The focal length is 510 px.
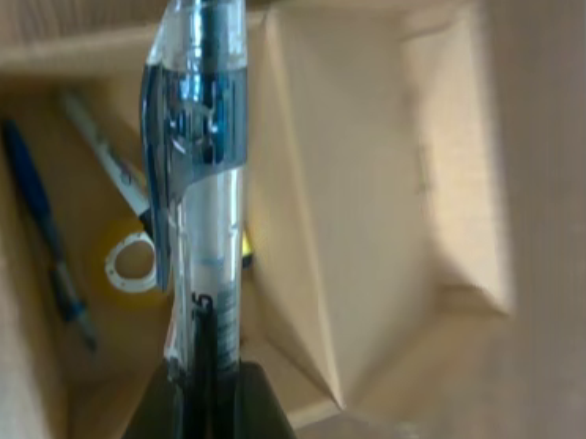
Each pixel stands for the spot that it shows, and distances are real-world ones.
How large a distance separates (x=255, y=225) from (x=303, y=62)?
0.105 meters

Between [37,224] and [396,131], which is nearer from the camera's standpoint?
[37,224]

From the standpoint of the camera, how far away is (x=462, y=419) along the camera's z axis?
42.8 centimetres

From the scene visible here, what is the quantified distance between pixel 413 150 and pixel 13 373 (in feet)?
0.930

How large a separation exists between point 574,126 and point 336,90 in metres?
0.261

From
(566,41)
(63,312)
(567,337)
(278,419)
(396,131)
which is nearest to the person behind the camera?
(278,419)

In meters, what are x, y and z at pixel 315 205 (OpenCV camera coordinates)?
(0.010, -0.007, 0.255)

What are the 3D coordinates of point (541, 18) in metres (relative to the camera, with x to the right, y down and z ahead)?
(0.186, -0.154, 0.414)

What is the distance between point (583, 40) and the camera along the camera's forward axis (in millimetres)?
433

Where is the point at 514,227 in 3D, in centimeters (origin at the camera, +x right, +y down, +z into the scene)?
(16.9, 0.5, 42.7)

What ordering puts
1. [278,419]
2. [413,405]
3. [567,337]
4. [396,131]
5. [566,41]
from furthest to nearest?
[567,337], [566,41], [396,131], [413,405], [278,419]

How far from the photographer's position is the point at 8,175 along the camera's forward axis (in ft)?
0.879

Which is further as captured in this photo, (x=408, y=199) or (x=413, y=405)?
(x=408, y=199)

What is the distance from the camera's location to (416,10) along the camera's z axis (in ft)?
1.029

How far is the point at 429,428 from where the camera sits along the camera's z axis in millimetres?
417

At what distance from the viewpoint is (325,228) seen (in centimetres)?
26.2

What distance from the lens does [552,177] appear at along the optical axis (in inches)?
17.17

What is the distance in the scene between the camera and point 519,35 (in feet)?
1.338

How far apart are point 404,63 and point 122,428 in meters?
0.268

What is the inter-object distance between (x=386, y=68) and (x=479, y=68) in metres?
0.052

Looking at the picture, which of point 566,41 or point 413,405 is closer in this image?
point 413,405

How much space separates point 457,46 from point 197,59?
278 mm

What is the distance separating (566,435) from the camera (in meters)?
0.473
